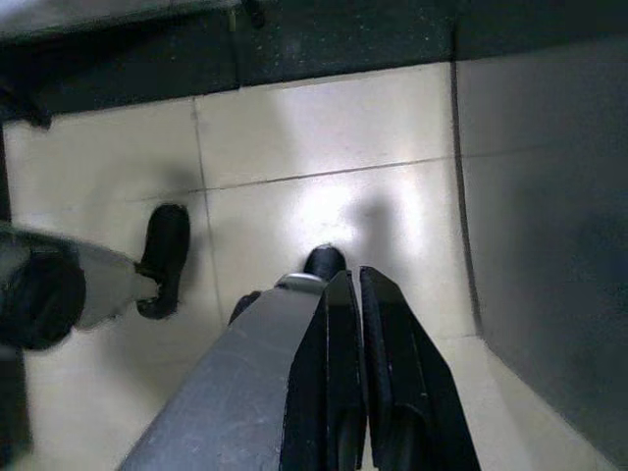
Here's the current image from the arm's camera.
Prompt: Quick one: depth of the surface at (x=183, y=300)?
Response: about 66.7 centimeters

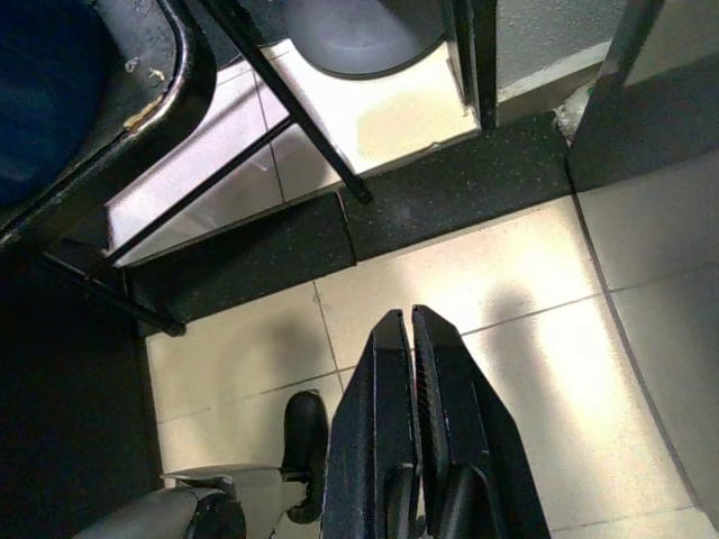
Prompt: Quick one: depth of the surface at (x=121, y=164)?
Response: about 40.2 centimeters

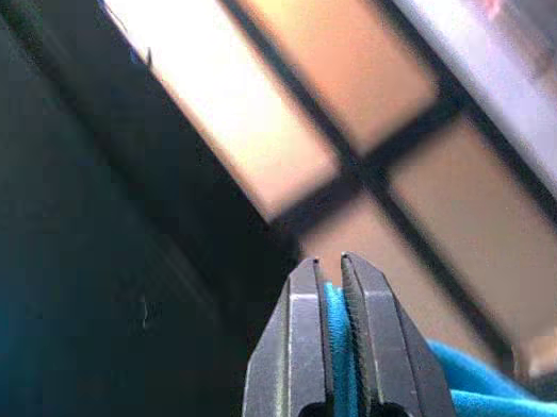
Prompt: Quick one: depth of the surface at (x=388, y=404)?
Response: about 6.5 centimeters

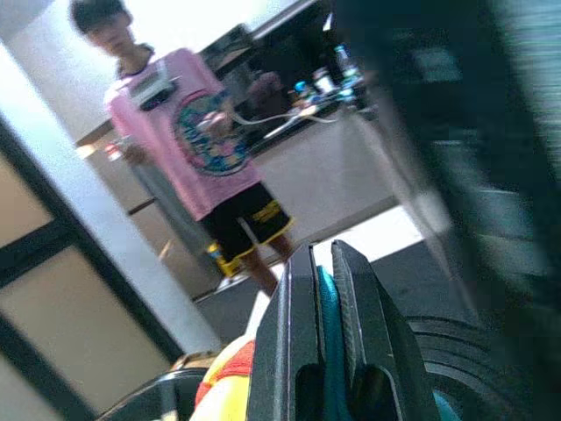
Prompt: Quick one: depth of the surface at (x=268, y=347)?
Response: about 7.1 centimeters

